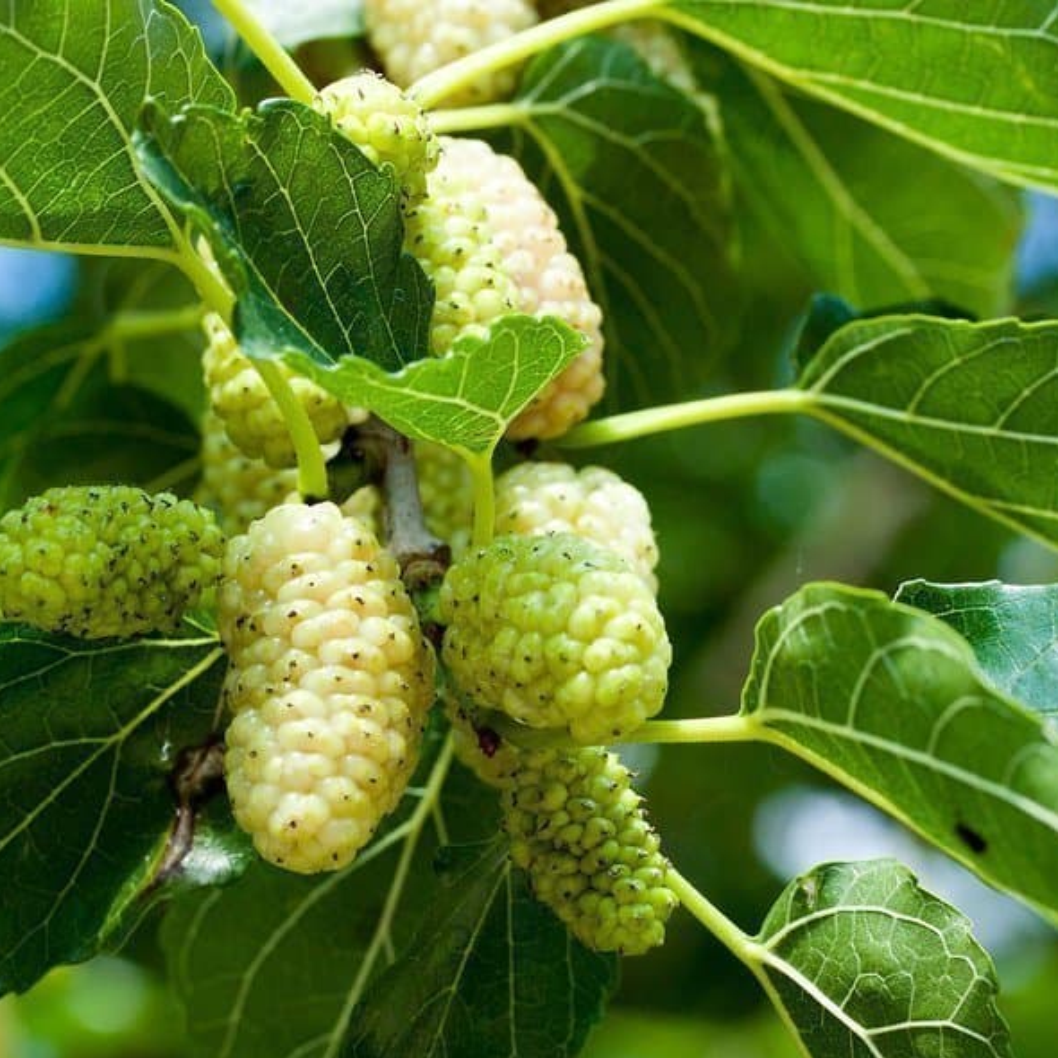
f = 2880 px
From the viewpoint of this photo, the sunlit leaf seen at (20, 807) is 21 centimetres away.
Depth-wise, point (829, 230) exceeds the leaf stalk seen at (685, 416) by 6 centimetres.
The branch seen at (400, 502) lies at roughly 21 centimetres from the camera.
